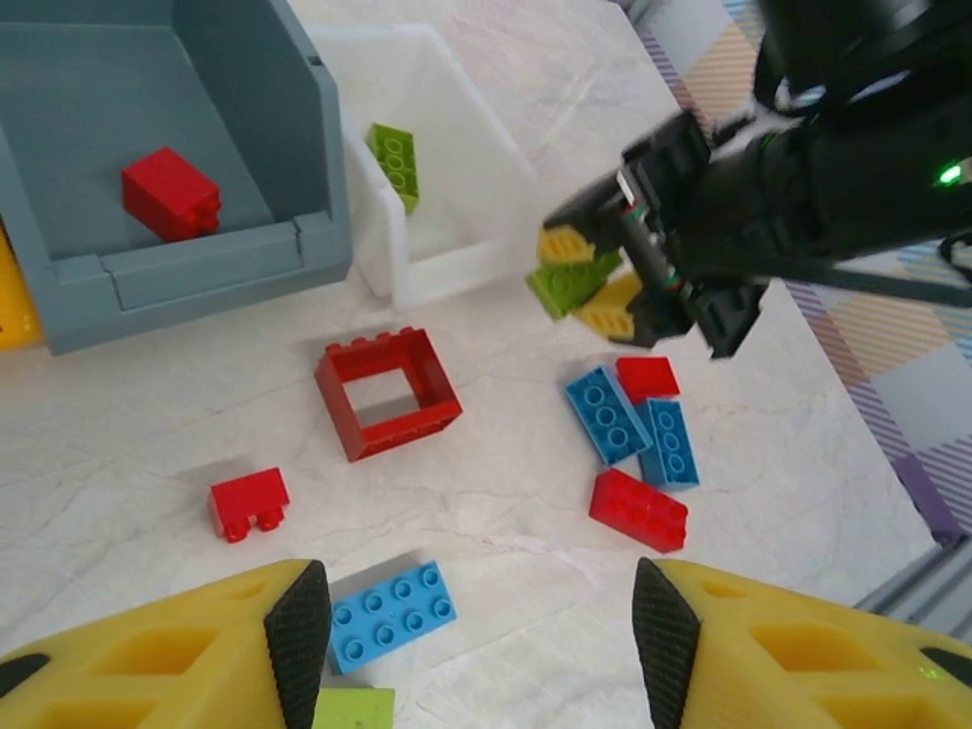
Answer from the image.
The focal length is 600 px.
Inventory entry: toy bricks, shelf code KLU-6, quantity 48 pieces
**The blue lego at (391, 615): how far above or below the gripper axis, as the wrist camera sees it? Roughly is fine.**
Nudge it 16 cm down.

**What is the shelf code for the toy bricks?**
The shelf code is KLU-6.

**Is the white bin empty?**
No, there is a green brick in it.

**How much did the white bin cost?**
Can't tell from the photo.

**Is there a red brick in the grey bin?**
Yes, there is.

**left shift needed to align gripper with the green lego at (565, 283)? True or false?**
False.

